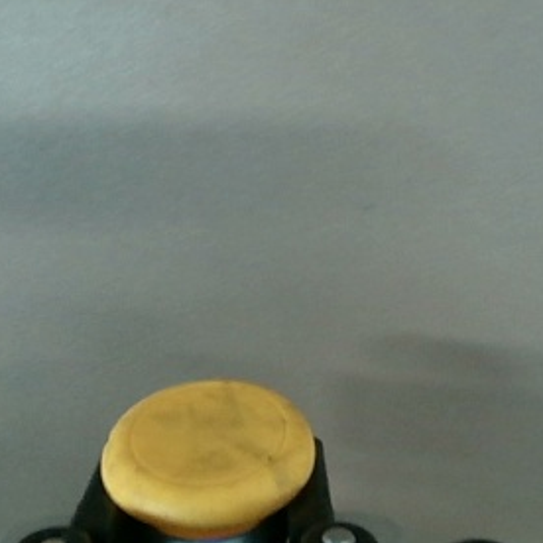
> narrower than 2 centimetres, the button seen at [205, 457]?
no
